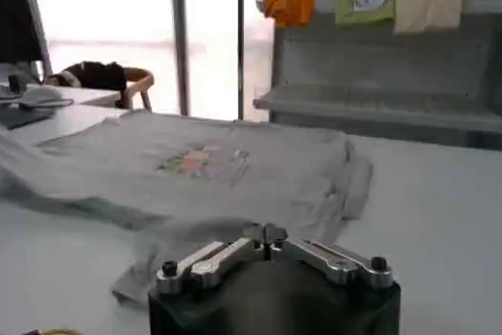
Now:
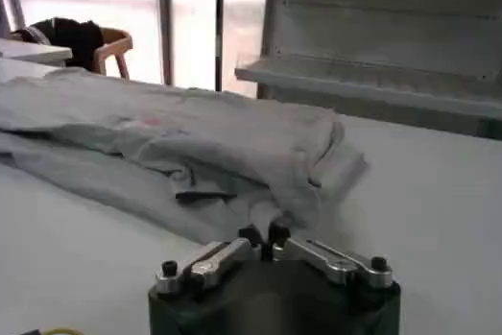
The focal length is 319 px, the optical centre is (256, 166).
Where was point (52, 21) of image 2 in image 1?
[81, 65]
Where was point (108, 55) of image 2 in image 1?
[136, 92]
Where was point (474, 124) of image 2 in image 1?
[463, 136]
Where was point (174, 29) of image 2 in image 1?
[189, 66]
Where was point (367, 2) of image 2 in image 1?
[361, 37]
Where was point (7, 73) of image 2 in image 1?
[90, 117]
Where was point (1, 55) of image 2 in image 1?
[73, 102]
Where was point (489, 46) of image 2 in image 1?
[468, 69]
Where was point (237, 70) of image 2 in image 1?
[256, 100]
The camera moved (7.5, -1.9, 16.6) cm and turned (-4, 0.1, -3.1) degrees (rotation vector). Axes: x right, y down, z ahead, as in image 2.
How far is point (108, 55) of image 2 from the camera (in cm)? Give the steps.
Match in image 1: (136, 92)
Lens distortion: small
With the camera's turn undone = (136, 92) rotated by (4, -0.1, 3.1) degrees = (138, 61)
Parallax in x = 138 - 108 = 30 px
Pixels from centre = 138 - 256 = -118 px
Depth = (focal length * move right - pixels from centre * move ahead) / parallax = (319 * 7.5 - (-118) * 16.6) / 30 = (2392.5 - (-1958.8)) / 30 = 4351.3 / 30 = 145.0 cm
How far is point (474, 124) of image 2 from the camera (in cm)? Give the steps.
Match in image 1: (463, 136)
Lens distortion: small
With the camera's turn undone = (463, 136) rotated by (4, -0.1, 3.1) degrees = (466, 125)
Parallax in x = 466 - 474 = -8 px, too small to triangulate
Estimated depth: about 121.1 cm
